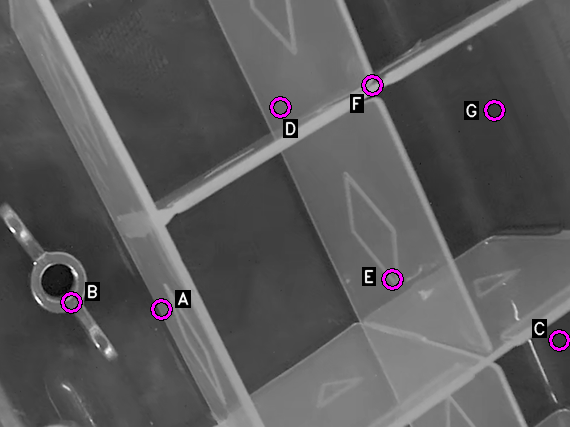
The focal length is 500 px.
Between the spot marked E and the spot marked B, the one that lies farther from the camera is the spot marked E.
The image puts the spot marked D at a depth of 18 centimeters.
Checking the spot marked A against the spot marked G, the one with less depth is the spot marked A.
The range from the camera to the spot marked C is 23 centimeters.
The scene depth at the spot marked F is 14 centimeters.
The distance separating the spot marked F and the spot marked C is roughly 14 centimeters.
